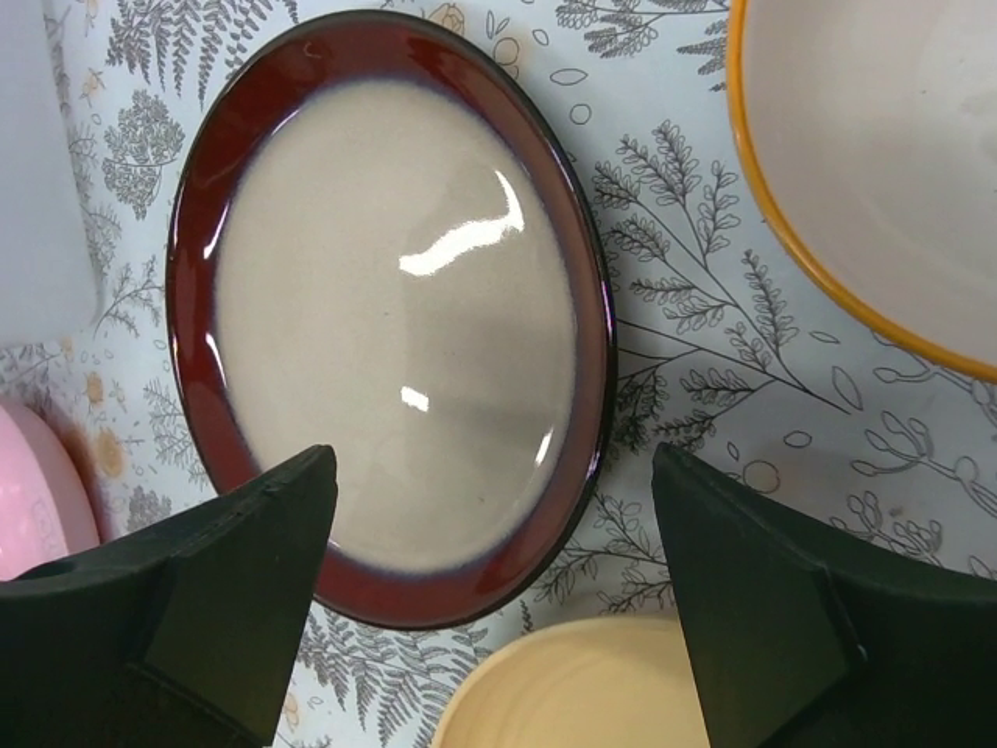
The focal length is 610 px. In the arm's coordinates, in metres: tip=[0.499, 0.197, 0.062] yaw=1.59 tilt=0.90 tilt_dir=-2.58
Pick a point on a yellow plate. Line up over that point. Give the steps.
Yellow plate: pixel (597, 681)
Where the gripper would land: (557, 434)
Offset right in the image ≈ 0.012 m
Offset up in the image ≈ -0.077 m
Image right, in the arm's axes = (cos(yaw), sin(yaw)) = (cos(1.59), sin(1.59)) = (-0.019, 1.000)
Image up, in the arm's axes = (-sin(yaw), cos(yaw)) = (-1.000, -0.019)
Move = offset right × image right + offset up × image up = 0.012 × (-0.019, 1.000) + (-0.077) × (-1.000, -0.019) = (0.077, 0.013) m
Goal = tip + move = (0.499, 0.197) + (0.077, 0.013) = (0.576, 0.210) m
Distance to move = √(0.077² + 0.013²) = 0.078 m
Already lined up (within 0.02 m)? 0.078 ≥ 0.02, so no
